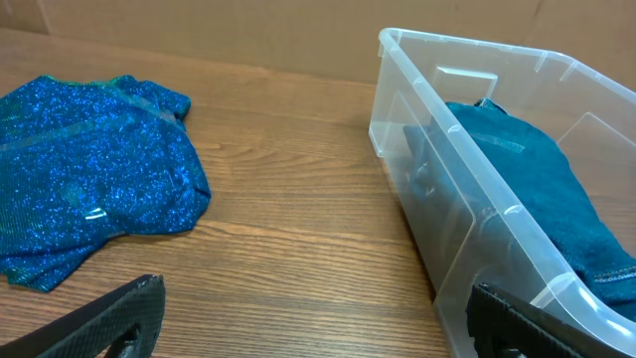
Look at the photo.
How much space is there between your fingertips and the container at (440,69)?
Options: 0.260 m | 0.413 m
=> 0.413 m
